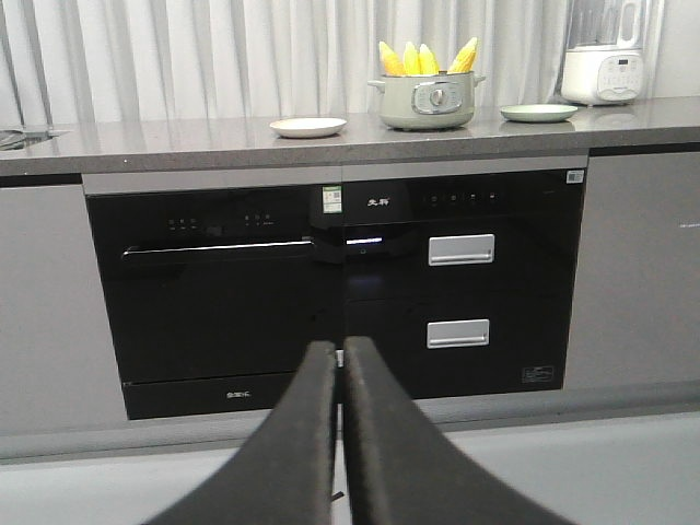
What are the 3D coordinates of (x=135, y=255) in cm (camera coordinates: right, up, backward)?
(-47.2, -3.7, -127.4)

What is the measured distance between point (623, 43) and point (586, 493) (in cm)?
128.7

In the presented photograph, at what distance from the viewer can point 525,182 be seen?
1.304 m

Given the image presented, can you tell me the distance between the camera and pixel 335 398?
9.5 centimetres

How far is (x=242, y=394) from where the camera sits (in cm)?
144.4

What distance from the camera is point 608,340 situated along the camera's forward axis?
4.816 ft

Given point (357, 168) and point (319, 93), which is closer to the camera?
point (357, 168)

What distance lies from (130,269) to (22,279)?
248mm

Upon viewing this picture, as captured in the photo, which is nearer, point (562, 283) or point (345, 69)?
point (562, 283)

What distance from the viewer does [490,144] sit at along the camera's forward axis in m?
1.256

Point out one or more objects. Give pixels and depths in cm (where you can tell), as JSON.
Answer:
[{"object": "grey stone countertop", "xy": [164, 137]}, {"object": "round white plate", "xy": [307, 127]}, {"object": "pale green pot", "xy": [424, 104], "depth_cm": 130.4}, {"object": "corn", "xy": [427, 57], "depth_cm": 146.3}, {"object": "flat green plate", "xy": [539, 111], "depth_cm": 149.3}, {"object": "white blender", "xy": [603, 67], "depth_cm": 162.6}]

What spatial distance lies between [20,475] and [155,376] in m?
0.448

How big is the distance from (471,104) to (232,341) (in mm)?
850

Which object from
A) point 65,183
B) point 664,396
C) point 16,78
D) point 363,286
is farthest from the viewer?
point 16,78

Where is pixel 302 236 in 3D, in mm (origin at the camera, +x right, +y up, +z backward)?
(-85, 7, -1310)

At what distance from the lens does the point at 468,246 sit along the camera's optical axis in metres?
1.352

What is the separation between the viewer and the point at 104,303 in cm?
131.9

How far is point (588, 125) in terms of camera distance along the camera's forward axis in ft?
4.439
